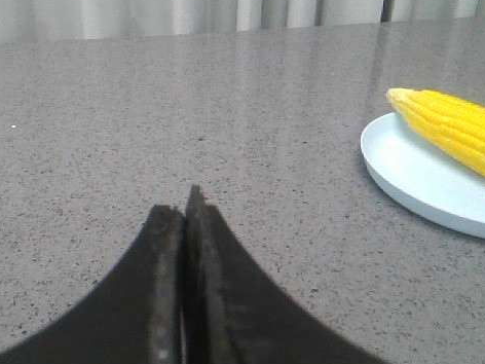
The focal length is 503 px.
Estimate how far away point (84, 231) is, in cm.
36.1
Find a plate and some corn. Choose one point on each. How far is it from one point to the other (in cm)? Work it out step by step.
Plate: at (432, 185), depth: about 40.2 cm
Corn: at (465, 134), depth: about 40.6 cm
Gap across the image: about 4.9 cm
Depth gap = 40.6 - 40.2 = 0.4 cm
Total distance = sqrt(gap across the image^2 + depth gap^2) = sqrt(4.9^2 + 0.4^2) = 4.9 cm
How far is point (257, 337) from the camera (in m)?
0.067
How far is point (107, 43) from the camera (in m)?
0.748
